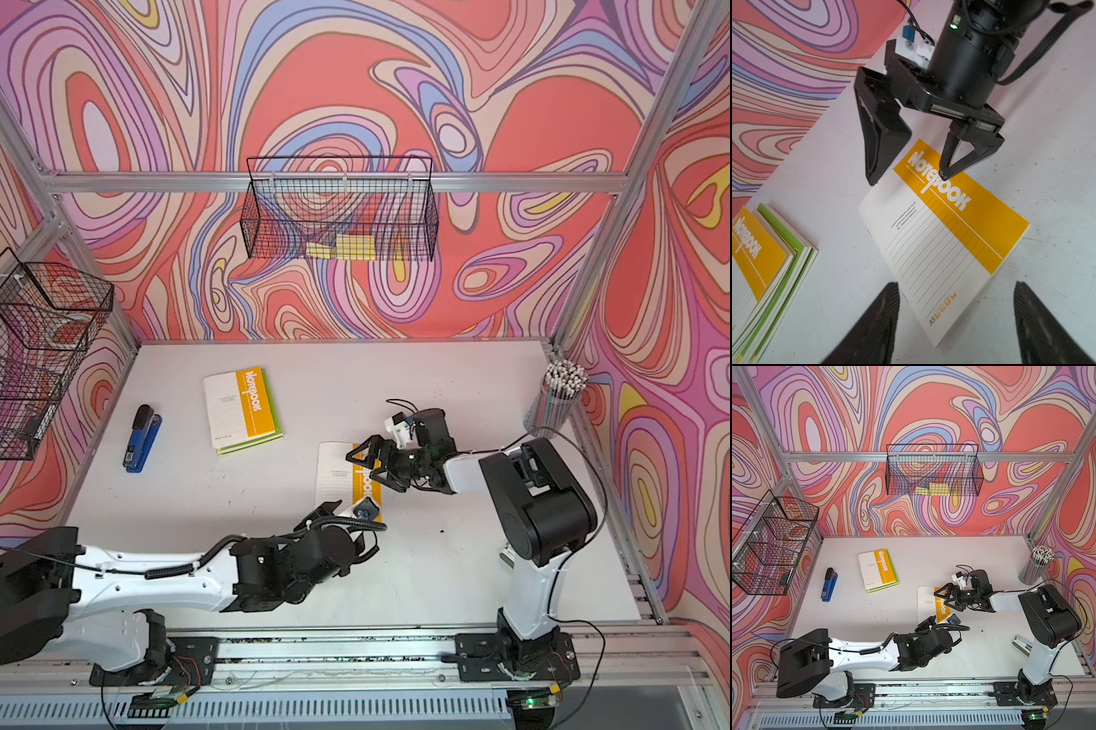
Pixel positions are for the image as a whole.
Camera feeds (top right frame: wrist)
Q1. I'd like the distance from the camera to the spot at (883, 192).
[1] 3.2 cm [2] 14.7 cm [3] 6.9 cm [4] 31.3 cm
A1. [4] 31.3 cm

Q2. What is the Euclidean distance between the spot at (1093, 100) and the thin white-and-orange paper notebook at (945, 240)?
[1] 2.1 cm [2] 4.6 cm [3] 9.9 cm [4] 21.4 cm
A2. [4] 21.4 cm

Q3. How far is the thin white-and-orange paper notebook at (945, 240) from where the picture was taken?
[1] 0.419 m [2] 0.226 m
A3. [2] 0.226 m

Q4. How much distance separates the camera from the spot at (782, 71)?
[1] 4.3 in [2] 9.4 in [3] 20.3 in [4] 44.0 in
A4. [3] 20.3 in

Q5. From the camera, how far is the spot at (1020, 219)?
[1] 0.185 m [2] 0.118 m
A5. [1] 0.185 m

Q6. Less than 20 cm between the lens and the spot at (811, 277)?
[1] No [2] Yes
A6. [1] No

